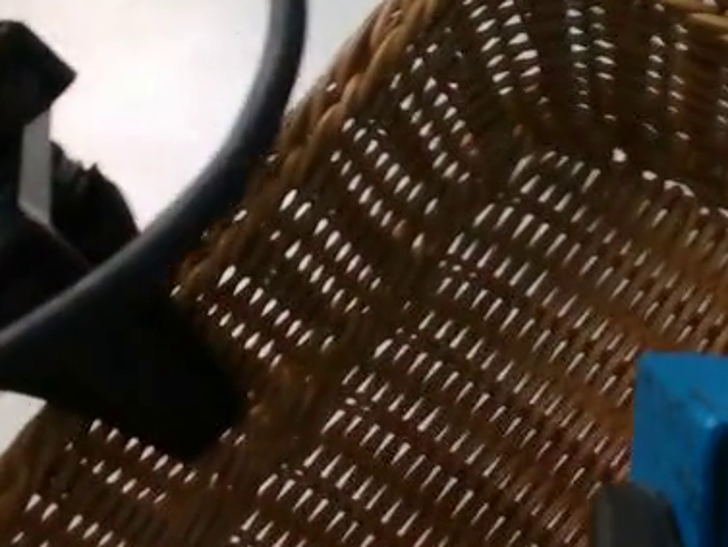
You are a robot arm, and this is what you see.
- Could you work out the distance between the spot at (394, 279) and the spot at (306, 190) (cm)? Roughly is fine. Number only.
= 6
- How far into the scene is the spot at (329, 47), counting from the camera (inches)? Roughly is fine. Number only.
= 21
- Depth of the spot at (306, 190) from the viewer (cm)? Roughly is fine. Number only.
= 34
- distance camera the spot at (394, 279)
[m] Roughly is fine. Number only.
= 0.38
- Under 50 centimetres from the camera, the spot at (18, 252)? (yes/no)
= yes
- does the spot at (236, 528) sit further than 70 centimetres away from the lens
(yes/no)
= no
